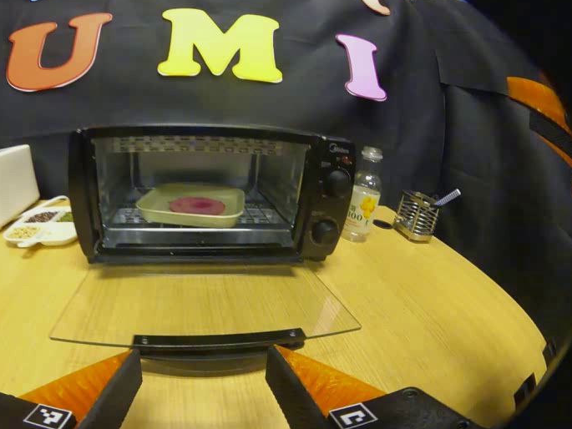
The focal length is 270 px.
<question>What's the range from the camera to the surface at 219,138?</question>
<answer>roughly 26.4 centimetres</answer>
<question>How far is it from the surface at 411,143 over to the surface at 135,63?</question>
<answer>roughly 85.0 centimetres</answer>
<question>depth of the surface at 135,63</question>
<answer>roughly 48.1 centimetres</answer>
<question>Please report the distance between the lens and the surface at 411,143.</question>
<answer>roughly 81.2 centimetres</answer>
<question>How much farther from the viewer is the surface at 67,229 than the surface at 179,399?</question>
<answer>roughly 17.0 centimetres</answer>
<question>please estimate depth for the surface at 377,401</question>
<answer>roughly 7.3 centimetres</answer>
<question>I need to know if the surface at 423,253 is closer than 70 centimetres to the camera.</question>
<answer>yep</answer>
